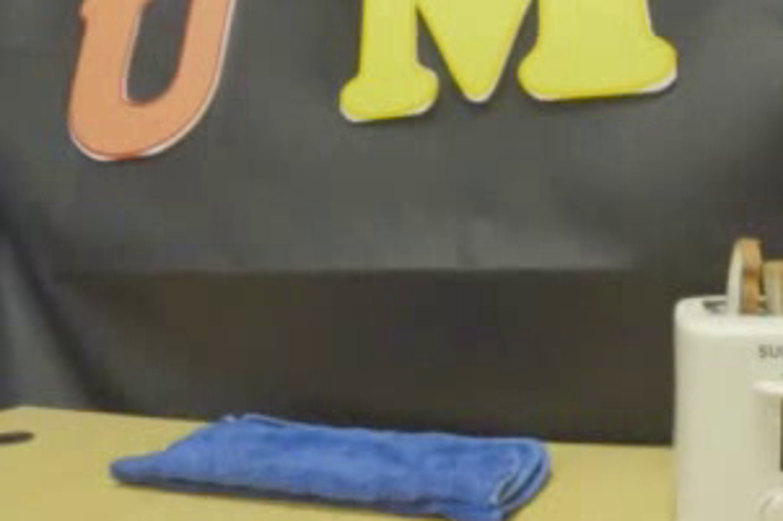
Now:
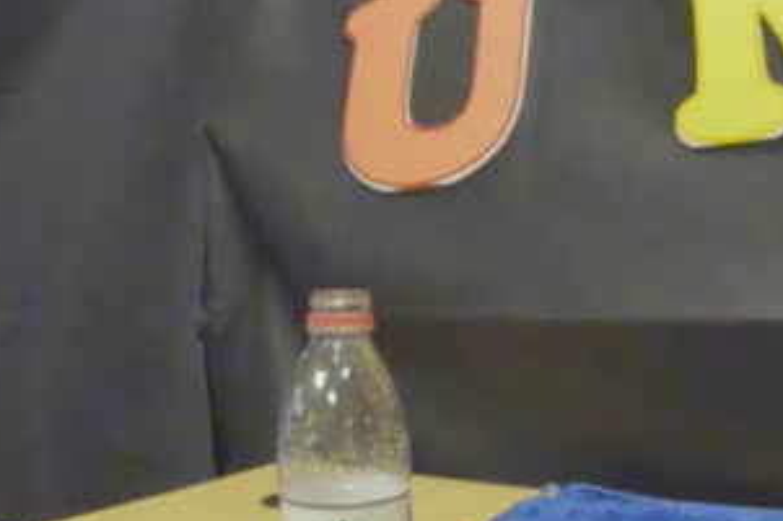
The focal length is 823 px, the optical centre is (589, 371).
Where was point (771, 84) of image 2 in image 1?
[419, 67]
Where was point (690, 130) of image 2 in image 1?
[351, 107]
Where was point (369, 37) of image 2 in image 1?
[99, 19]
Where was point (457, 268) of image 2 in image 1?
[156, 228]
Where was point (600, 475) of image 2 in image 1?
[270, 408]
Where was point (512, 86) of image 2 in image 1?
[212, 66]
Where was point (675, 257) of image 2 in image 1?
[329, 219]
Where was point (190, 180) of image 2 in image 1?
out of view
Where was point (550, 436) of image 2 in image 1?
[231, 378]
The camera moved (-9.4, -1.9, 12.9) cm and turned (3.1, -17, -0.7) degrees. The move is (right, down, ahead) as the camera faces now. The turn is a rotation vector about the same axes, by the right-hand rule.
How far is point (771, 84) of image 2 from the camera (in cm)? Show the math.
Same point in image 1: (419, 67)
Lens distortion: too large to triangulate
Depth ≈ 66.7 cm
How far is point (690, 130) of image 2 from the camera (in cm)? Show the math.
Same point in image 1: (351, 107)
Lens distortion: too large to triangulate
Depth ≈ 71.7 cm
